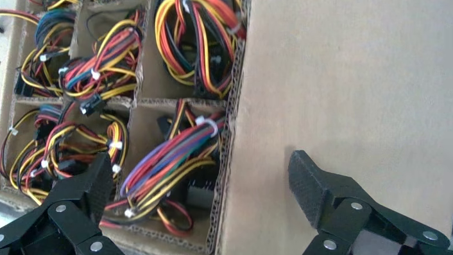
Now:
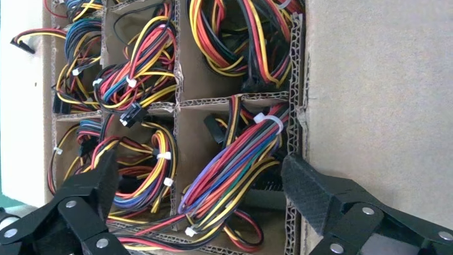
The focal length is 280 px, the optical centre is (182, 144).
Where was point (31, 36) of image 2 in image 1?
[2, 15]
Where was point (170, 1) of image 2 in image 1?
[141, 9]
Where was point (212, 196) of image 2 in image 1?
[151, 181]
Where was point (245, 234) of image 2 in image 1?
[178, 220]
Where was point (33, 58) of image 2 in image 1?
[0, 37]
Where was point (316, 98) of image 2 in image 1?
[244, 109]
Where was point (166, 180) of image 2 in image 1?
[114, 166]
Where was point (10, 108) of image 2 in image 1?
out of view
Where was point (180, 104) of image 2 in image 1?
[137, 101]
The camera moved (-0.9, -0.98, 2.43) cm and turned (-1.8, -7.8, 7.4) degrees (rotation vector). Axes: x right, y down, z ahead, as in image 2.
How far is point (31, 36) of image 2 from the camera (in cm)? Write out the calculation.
Match in image 1: (2, 15)
Lens distortion: small
Without the rotation = (2, 15) rotated by (1.8, 7.8, -7.4) degrees = (36, 35)
Shift in x = 36 - 31 = 5 px, too small to triangulate
Estimated depth ~ 29.2 cm
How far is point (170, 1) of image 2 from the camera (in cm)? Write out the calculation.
Match in image 1: (141, 9)
Lens distortion: small
Without the rotation = (141, 9) rotated by (1.8, 7.8, -7.4) degrees = (161, 4)
Shift in x = 161 - 170 = -9 px, too small to triangulate
Estimated depth ~ 20.8 cm
